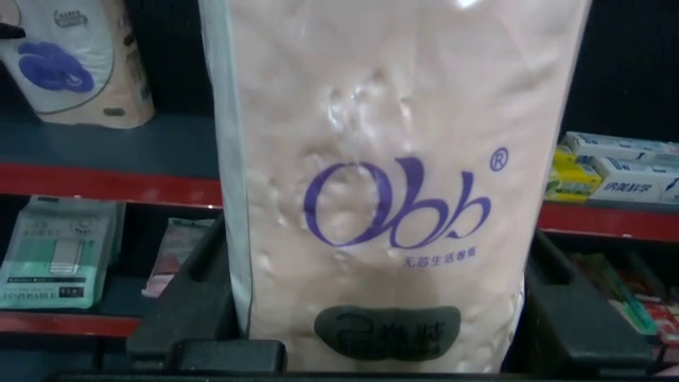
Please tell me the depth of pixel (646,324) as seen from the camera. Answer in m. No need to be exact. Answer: 0.85
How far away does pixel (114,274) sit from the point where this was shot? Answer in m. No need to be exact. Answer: 0.80
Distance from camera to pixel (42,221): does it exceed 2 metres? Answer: No
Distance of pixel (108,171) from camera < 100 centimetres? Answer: Yes
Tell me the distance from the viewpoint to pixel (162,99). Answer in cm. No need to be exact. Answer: 54
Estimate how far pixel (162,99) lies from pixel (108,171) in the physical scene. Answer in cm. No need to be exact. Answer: 16
